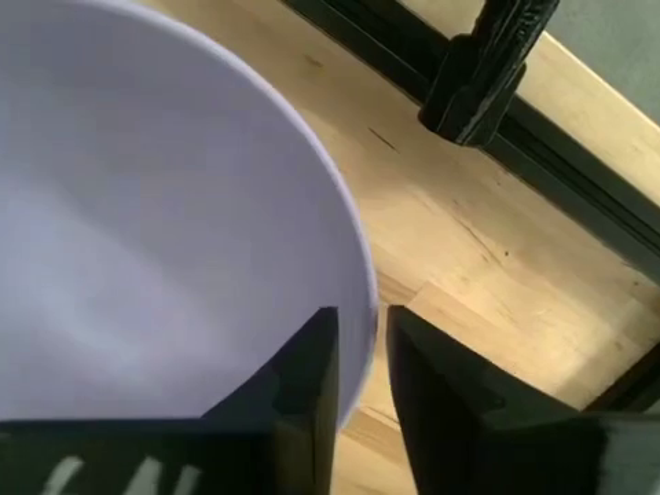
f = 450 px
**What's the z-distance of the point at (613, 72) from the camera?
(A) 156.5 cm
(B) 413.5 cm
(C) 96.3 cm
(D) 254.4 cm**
(C)

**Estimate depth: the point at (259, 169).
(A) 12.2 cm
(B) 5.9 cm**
(A)

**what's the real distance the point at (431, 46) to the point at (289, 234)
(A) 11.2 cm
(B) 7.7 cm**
(B)

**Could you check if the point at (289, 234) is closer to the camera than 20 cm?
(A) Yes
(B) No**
(A)

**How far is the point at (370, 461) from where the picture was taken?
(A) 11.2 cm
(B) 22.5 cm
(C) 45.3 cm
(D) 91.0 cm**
(B)

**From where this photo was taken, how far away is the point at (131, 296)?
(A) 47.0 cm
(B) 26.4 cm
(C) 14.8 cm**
(C)

